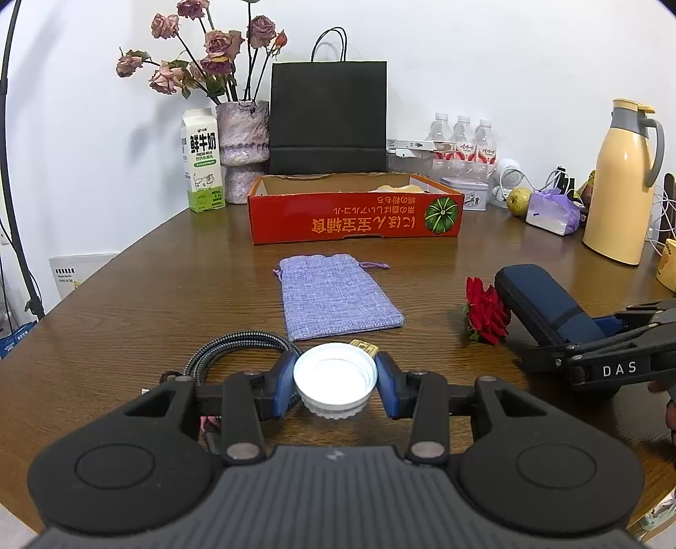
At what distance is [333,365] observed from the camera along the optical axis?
0.437 feet

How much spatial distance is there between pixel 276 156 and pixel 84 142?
69.0 cm

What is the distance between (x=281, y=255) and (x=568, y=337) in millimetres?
334

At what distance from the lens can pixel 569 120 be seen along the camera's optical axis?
0.663 m

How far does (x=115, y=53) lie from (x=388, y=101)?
825 millimetres

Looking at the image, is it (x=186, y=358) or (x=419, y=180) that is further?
(x=419, y=180)

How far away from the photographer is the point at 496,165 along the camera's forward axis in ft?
2.314

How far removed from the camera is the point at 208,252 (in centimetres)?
42.1

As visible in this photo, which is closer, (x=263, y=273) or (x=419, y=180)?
(x=263, y=273)

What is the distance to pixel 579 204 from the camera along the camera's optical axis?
0.659 m

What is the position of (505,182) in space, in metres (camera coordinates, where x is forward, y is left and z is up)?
(0.702, -0.437, 0.255)

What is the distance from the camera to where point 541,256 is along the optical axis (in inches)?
16.42

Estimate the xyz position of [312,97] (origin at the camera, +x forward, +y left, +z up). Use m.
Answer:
(0.588, 0.050, 0.390)

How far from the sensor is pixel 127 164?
28.91 inches

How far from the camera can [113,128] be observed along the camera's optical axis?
67.9 centimetres

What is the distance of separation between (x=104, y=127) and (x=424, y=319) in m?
1.007

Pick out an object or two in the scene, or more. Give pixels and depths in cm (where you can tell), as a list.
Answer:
- coiled cable [237, 352]
- white cap [334, 380]: 12.8 cm
- lilac pouch [338, 297]: 29.7 cm
